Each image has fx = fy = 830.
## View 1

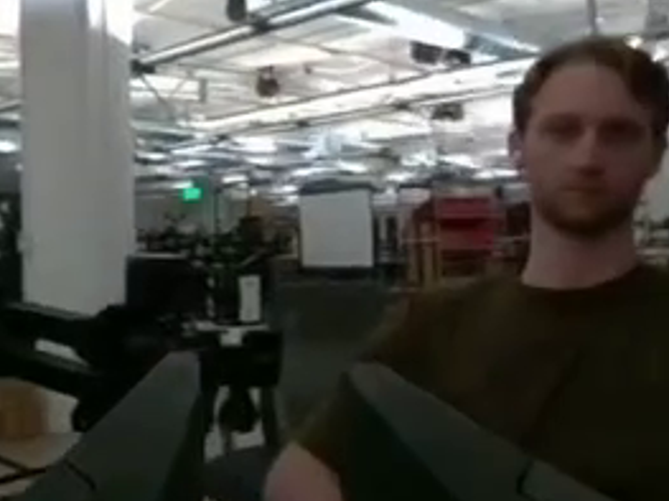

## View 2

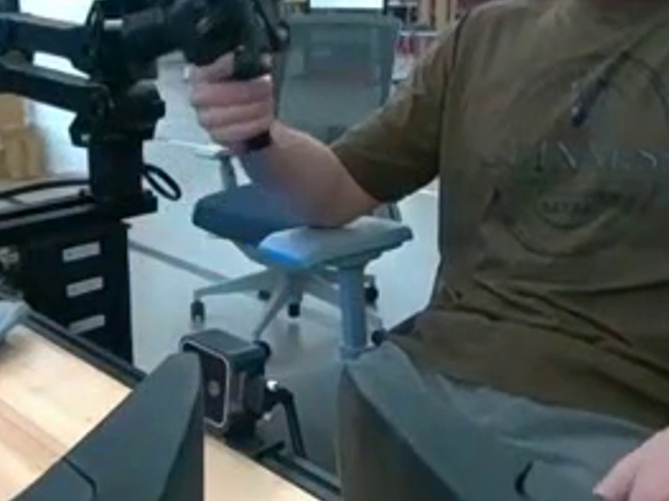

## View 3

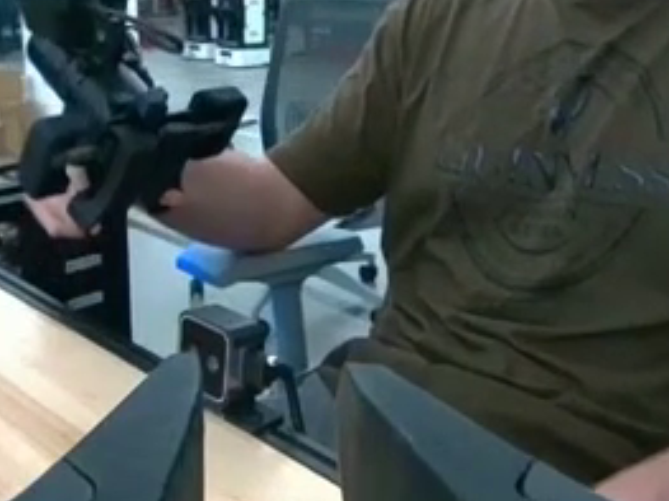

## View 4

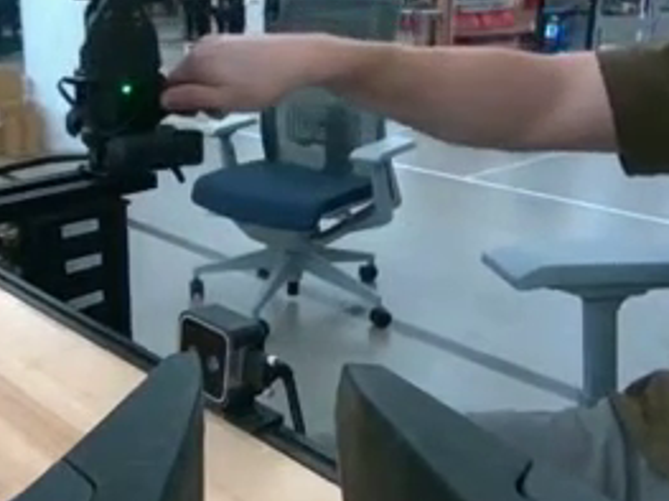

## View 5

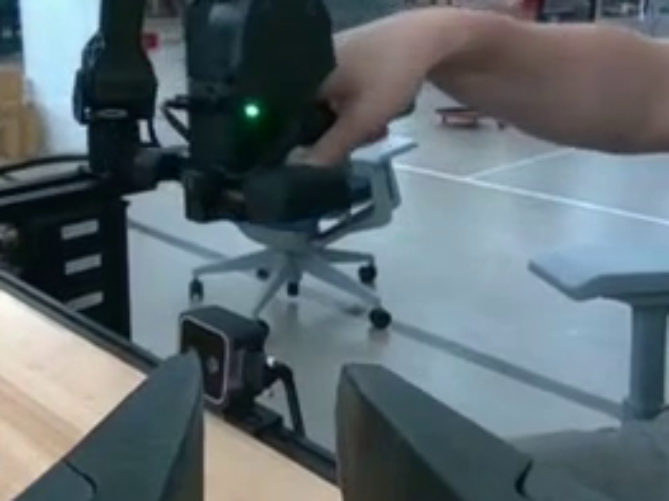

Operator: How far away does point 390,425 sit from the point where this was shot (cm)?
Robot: 9 cm
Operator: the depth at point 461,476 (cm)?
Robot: 8 cm
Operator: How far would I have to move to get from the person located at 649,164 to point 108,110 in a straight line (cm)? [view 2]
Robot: 55 cm
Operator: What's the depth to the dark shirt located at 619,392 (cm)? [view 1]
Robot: 76 cm
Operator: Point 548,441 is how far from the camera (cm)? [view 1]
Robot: 76 cm
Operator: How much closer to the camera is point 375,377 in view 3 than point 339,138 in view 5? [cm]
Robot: 39 cm
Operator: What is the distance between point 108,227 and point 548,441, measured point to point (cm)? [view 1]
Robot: 302 cm
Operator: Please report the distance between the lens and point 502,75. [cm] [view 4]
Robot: 64 cm
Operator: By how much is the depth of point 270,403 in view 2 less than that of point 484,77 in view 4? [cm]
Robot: 15 cm
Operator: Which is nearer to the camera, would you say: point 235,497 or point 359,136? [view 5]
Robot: Point 235,497
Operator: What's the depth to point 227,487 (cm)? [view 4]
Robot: 42 cm
